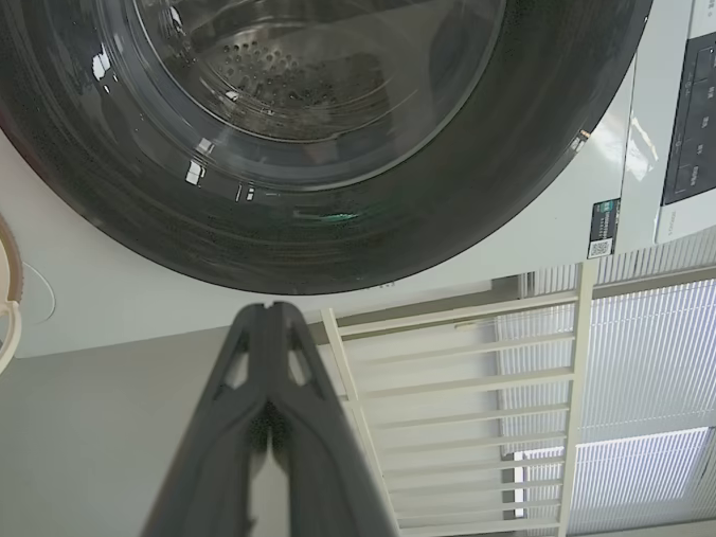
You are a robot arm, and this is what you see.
The picture puts the point at (72, 253) at a depth of 49.6 cm.
The distance of the point at (481, 129) from the point at (425, 410) is about 198.9 cm.
The picture puts the point at (564, 156) at a depth of 42.2 cm.
A straight line from the point at (94, 120) to the point at (72, 253) would be 17.0 cm long.
The point at (58, 471) sits 66.8 cm from the camera.
